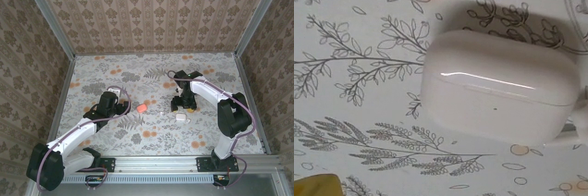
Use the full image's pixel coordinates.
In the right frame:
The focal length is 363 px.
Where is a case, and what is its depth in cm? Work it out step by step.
Position in the image: (500, 88)
Edge pixels: (424, 72), (576, 106)
Span in the image = sqrt((576 - 424)**2 + (106 - 72)**2) = 156 px
Actual span ~ 5.8 cm
Depth = focal length * actual span / span in the image = 363 * 5.8 / 156 = 13.5 cm
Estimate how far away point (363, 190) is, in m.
0.204
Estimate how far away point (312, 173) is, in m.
0.201
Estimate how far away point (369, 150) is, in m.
0.186
